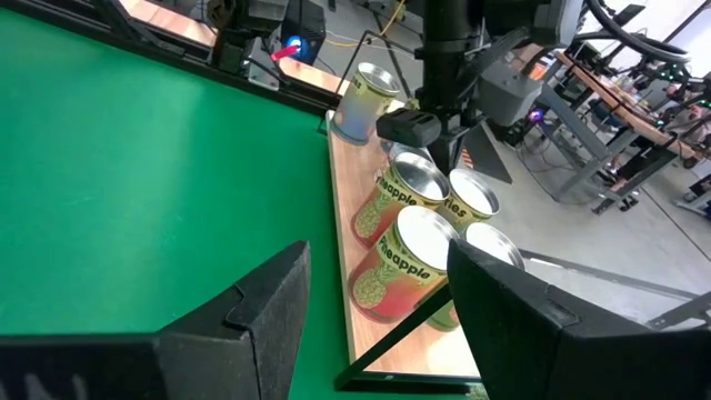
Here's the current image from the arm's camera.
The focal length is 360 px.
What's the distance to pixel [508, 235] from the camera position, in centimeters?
212.8
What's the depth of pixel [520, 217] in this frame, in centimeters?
234.9
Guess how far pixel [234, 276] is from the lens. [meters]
0.354
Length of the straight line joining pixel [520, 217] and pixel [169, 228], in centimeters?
236.2
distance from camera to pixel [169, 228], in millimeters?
358
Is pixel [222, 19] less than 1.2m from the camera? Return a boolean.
true
